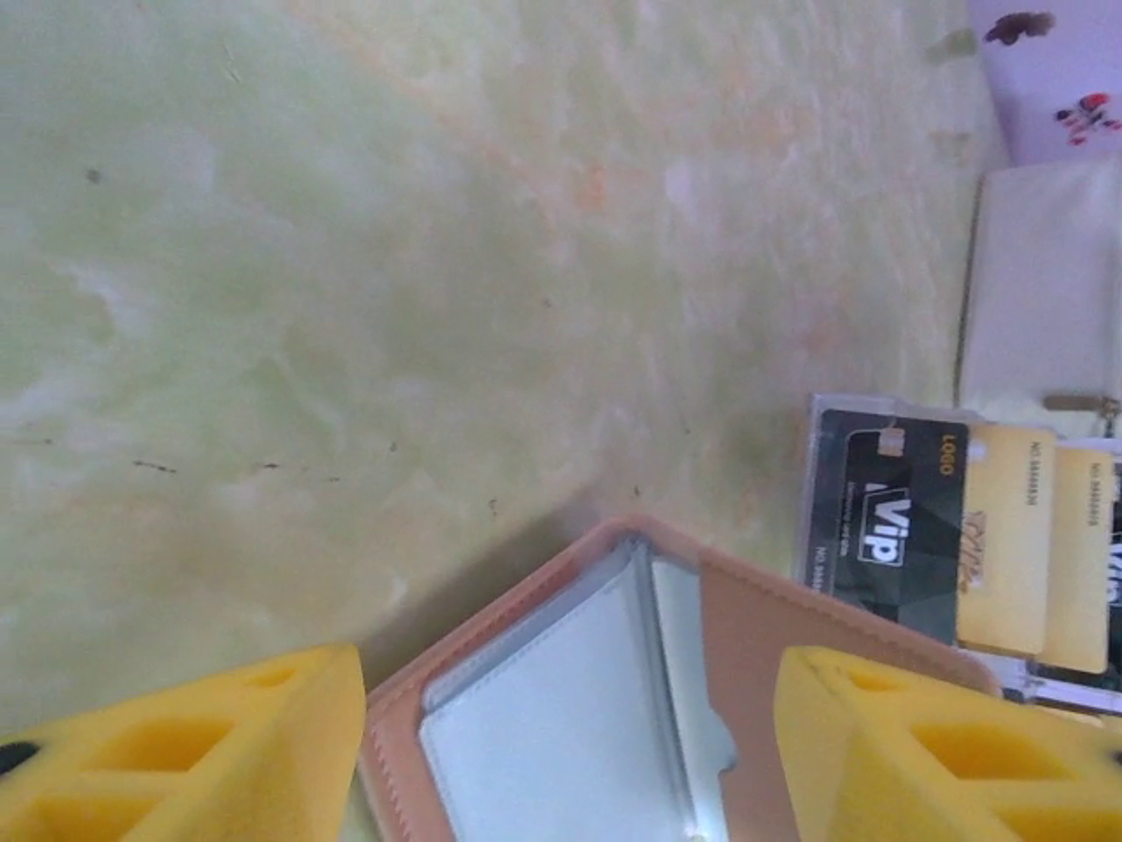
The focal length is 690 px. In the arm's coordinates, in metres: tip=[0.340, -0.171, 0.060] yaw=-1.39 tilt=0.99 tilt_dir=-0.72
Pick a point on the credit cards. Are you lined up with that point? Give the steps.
Credit cards: at (982, 553)
Going straight down, the gripper lands at: (372, 587)
Error right in the picture ~ 0.239 m
Error up in the picture ~ -0.013 m, after correcting for the viewing angle (in raw pixels, the point is above the landing spot)
Picture right, in the arm's axes = (cos(yaw), sin(yaw)) = (cos(-1.39), sin(-1.39)) = (0.180, -0.984)
Picture up, in the arm's axes = (-sin(yaw), cos(yaw)) = (0.984, 0.180)
Move = error right * picture right + error up * picture up = 0.239 * (0.180, -0.984) + (-0.013) * (0.984, 0.180) = (0.030, -0.238) m
New position = tip + move = (0.340, -0.171) + (0.030, -0.238) = (0.370, -0.409) m
Distance to move = sqrt(0.030**2 + (-0.238)**2) = 0.240 m
Lined up (within 0.02 m)? 0.240 >= 0.02, so no
